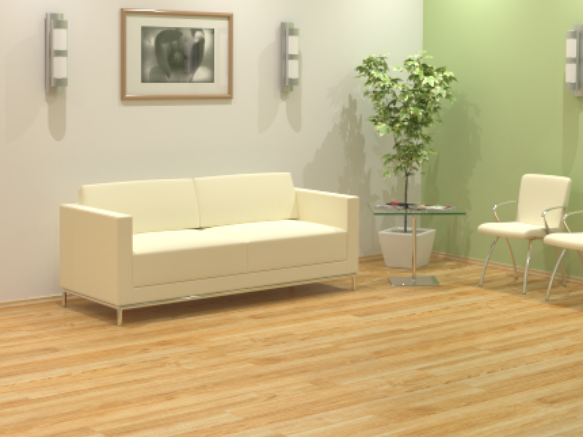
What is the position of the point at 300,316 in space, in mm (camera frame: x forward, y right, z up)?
(8589, 69, -688)

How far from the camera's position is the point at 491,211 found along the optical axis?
10.5 meters

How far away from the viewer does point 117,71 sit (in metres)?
9.29

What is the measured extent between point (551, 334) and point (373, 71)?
330 centimetres

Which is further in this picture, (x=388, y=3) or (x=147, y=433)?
(x=388, y=3)

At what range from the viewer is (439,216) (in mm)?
11057

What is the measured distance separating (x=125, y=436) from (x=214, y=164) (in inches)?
166

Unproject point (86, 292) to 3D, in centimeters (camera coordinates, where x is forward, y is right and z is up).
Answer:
(868, -142, -51)

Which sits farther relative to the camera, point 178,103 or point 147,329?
point 178,103

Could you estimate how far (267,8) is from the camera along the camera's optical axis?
10.0 metres

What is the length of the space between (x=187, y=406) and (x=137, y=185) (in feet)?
9.91

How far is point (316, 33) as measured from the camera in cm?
1034

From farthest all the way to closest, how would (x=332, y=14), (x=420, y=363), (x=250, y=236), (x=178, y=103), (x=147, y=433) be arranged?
(x=332, y=14)
(x=178, y=103)
(x=250, y=236)
(x=420, y=363)
(x=147, y=433)

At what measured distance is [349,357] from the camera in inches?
292

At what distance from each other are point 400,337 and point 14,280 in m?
2.93

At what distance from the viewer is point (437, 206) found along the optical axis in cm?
973

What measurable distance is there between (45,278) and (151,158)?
3.98ft

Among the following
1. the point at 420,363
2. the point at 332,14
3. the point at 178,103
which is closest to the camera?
the point at 420,363

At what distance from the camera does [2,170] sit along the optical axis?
886 cm

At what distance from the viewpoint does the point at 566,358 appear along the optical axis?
729 centimetres

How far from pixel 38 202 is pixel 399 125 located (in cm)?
311

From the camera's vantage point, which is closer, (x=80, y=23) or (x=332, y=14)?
(x=80, y=23)

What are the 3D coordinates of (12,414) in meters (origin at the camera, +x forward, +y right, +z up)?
(6.35, -1.39, -0.98)
